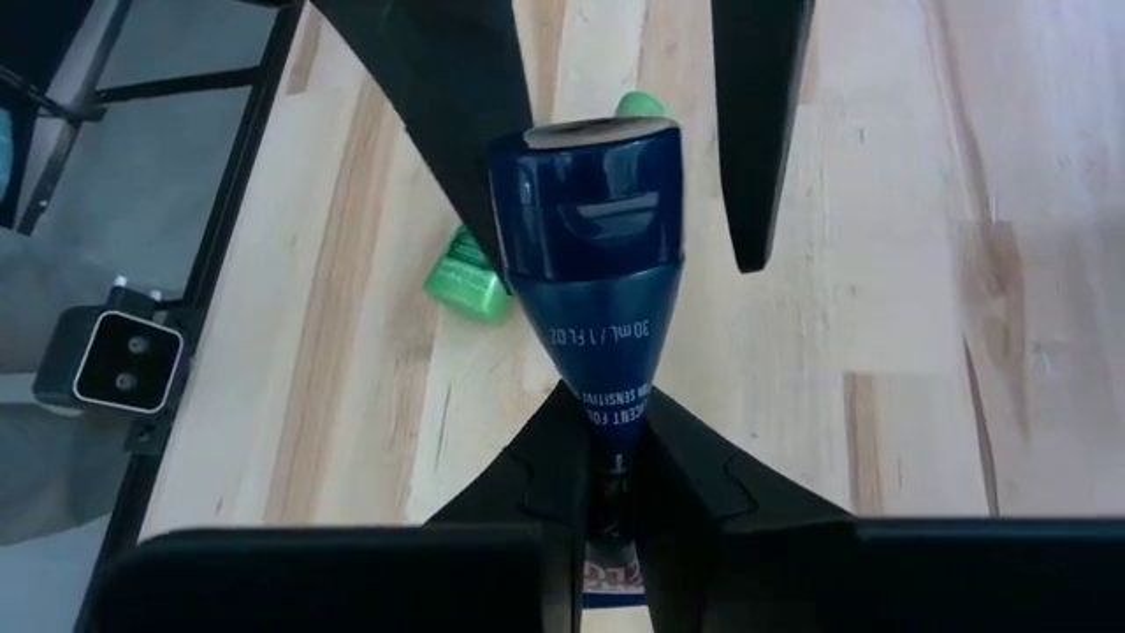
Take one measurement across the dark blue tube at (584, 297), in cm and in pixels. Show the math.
Actual size: about 2.1 cm
Edge pixels: (523, 303), (675, 290)
Size in pixels = sqrt((675 - 523)^2 + (303 - 290)^2) = 153 px
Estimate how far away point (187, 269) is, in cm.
32.7
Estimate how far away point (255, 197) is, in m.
0.334
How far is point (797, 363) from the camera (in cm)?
22.8
